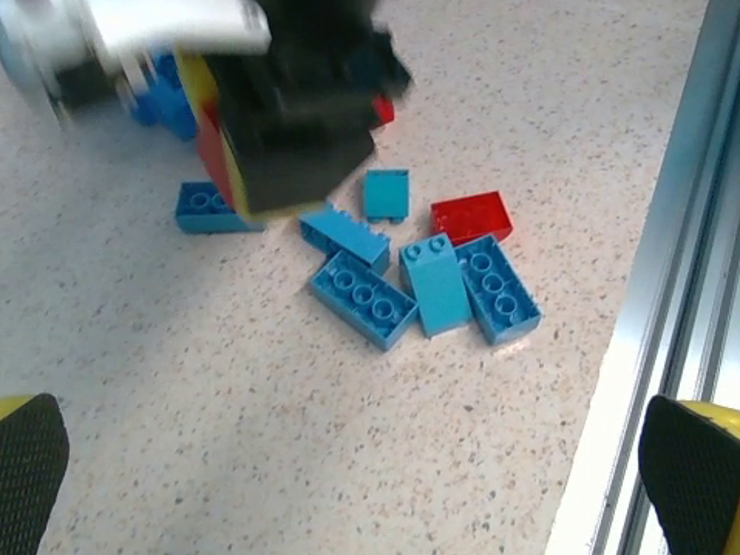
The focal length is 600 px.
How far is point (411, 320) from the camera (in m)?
0.378
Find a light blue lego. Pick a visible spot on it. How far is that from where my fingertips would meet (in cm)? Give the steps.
Where the fingertips would meet: pixel (351, 430), depth ≈ 9.3 cm
Light blue lego: pixel (430, 268), depth ≈ 36.9 cm
Ahead = object depth − fingertip depth = 36.9 − 9.3 = 27.6 cm
Right of the fingertips ≈ 5.2 cm
Down from the fingertips ≈ 0.2 cm
Distance = √(ahead² + right² + down²) = √(27.6² + 5.2² + 0.2²) = 28.1 cm
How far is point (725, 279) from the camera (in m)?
0.389
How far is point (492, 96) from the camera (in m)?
0.490
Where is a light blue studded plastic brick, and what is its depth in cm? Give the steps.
Position in the image: (385, 186)
Edges: (386, 169), (386, 218)
Apparent span = 218 − 169 = 49 px
True span ≈ 3.4 cm
Depth = focal length × true span ÷ apparent span = 600 × 3.4 ÷ 49 = 41.6 cm
